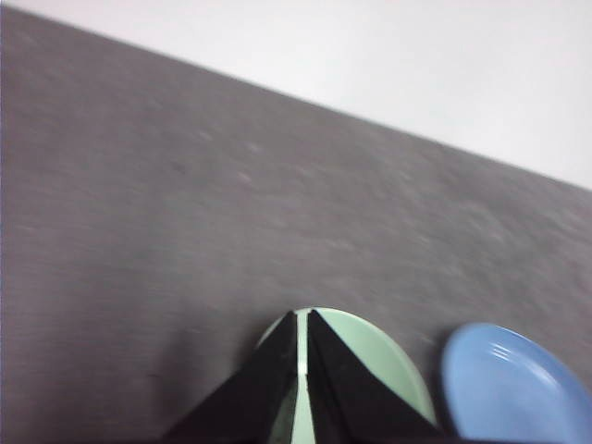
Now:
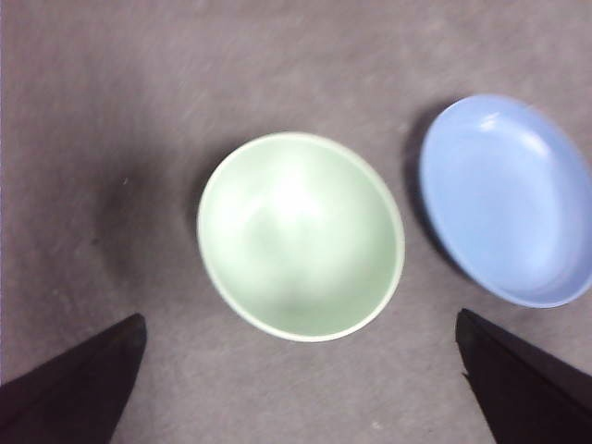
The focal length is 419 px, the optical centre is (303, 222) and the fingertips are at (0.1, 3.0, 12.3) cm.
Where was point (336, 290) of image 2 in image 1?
out of view
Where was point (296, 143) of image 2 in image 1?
[350, 320]
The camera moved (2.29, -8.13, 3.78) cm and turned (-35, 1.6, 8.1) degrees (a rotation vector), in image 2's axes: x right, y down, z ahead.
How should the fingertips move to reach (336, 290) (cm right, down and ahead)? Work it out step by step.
In image 1: out of view, so can't triangulate
Estimated depth ~ 29.3 cm
Right of the camera = (x - centre x) * depth / focal length = (336 - 303) * 29.3 / 419 = 2.3 cm
Down from the camera = (y - centre y) * depth / focal length = (290 - 222) * 29.3 / 419 = 4.8 cm
From the fingertips = (right, down, depth) - fingertips = (2.3, 4.8, 29.3) - (0.1, 3.0, 12.3) = (2.2, 1.8, 17.0) cm
Between the fingers? no
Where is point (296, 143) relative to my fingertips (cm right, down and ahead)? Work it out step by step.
In image 1: (350, 320)
Lens distortion: small
Without the rotation = (350, 320) rotated by (35, -1.6, -8.1) degrees = (335, 48)
Shift in y = 48 - 143 = -95 px
Pixels from centre = 48 - 222 = -174 px
Depth = (focal length * move down - pixels from centre * move ahead) / shift = (419 * (-8.13) - (-174) * 3.78) / (-95) = (-3406.47 - (-657.72)) / (-95) = -2748.75 / (-95) = 28.9 cm
Right of the camera = (x - centre x) * depth / focal length = (296 - 303) * 28.9 / 419 = -0.5 cm
Down from the camera = (y - centre y) * depth / focal length = (143 - 222) * 28.9 / 419 = -5.4 cm
From the fingertips = (right, down, depth) - fingertips = (-0.5, -5.4, 28.9) - (0.1, 3.0, 12.3) = (-0.6, -8.4, 16.6) cm
Between the fingers? no
